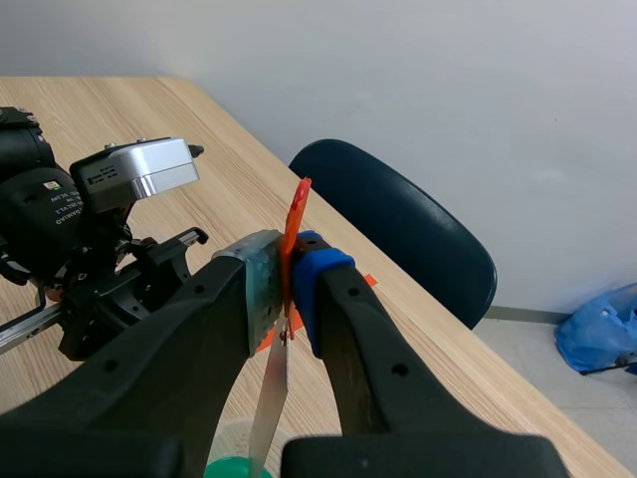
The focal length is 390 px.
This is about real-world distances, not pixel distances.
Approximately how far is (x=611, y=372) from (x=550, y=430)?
5.673 feet

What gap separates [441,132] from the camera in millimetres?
1073

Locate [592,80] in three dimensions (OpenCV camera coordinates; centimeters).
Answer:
(70.7, -41.1, 101.4)

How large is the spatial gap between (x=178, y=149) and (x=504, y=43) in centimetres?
96.4

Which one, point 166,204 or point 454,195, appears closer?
point 166,204

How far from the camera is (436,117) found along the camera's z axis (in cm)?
103.6

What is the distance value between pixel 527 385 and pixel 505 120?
78.5 cm

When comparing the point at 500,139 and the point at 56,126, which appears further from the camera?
the point at 500,139

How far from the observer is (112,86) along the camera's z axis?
75.6 cm

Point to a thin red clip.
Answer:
(299, 204)

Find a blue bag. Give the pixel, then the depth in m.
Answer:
[597,339], 1.630 m

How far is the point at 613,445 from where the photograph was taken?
4.926 feet

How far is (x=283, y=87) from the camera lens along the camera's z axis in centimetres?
92.9

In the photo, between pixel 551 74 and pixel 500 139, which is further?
pixel 500 139

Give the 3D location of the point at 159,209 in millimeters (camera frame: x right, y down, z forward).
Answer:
(-233, -38, 549)

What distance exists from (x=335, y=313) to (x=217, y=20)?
894mm

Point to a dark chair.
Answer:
(408, 218)

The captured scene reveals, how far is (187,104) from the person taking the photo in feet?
2.61

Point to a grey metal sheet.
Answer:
(271, 399)

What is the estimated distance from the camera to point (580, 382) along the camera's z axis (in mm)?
1688

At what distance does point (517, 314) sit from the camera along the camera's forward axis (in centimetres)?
176.9
